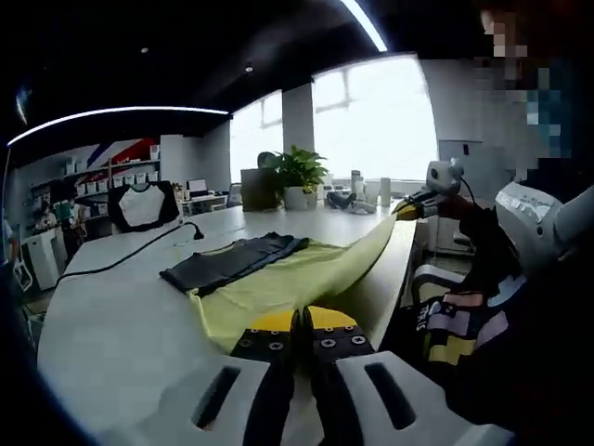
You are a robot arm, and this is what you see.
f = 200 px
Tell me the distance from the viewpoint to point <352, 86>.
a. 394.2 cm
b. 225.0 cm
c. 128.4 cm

b.

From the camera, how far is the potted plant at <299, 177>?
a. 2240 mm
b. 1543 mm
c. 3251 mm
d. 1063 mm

d.

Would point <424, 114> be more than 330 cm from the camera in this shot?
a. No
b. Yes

a.

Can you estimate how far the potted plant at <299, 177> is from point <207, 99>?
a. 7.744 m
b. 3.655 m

b.

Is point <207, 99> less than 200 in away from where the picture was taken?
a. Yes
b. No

a.

